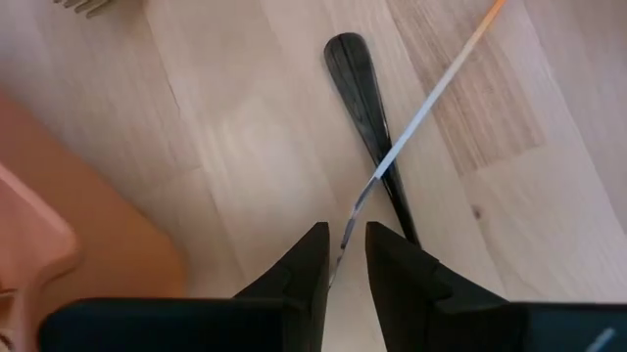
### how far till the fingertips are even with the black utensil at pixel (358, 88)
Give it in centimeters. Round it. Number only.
3

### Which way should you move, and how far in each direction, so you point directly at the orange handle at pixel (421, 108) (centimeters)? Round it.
right: 3, up: 4

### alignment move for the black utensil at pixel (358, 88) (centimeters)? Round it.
right: 1, up: 5

